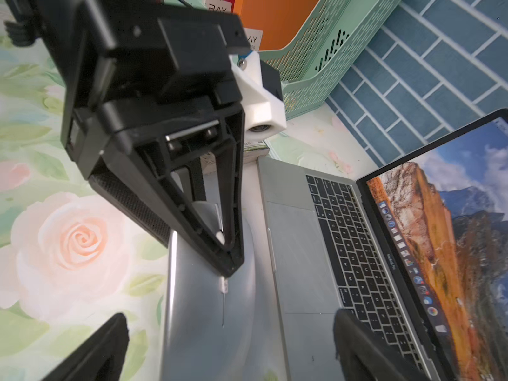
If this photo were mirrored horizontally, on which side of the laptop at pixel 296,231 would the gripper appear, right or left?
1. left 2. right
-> 2
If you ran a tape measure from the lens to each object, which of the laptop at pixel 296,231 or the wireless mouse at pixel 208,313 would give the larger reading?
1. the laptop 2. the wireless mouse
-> 1
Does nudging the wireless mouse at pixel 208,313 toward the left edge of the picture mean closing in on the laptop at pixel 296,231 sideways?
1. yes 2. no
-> 2
